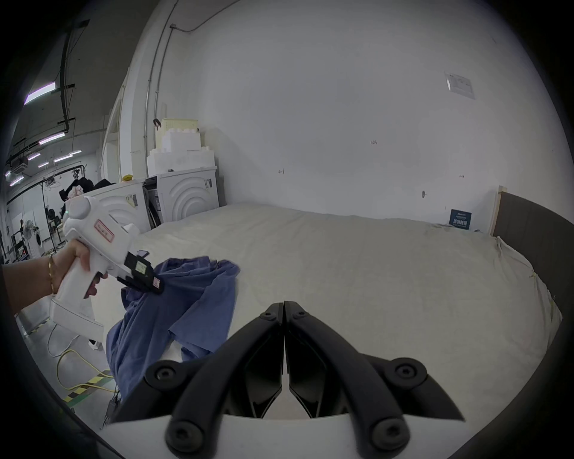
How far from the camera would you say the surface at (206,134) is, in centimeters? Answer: 143.7
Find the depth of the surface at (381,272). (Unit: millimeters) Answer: 421
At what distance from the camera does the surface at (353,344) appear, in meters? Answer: 0.241
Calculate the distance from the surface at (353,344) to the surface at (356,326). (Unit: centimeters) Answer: 4.3
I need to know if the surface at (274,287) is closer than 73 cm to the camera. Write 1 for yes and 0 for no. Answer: 1
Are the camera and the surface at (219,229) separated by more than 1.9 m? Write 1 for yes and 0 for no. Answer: 0
